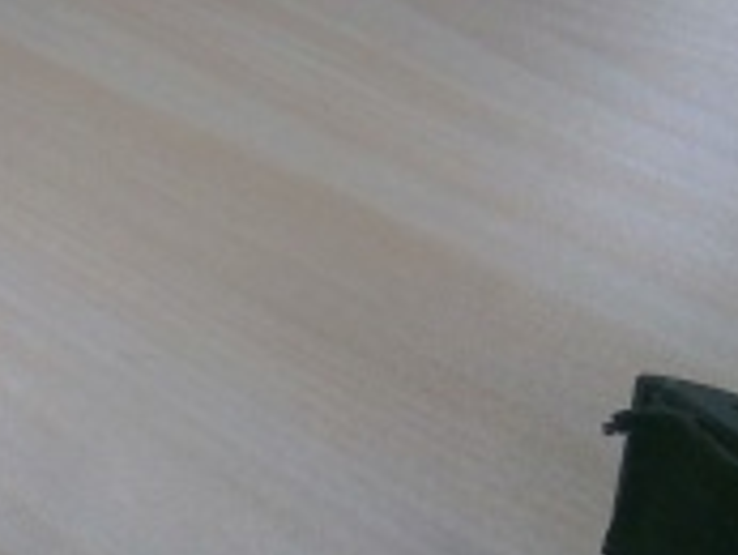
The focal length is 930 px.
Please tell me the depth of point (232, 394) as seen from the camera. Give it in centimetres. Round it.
14 cm
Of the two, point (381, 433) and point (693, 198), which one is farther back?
point (693, 198)
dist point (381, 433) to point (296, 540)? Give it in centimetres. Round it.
2 cm
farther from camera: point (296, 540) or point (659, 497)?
point (296, 540)
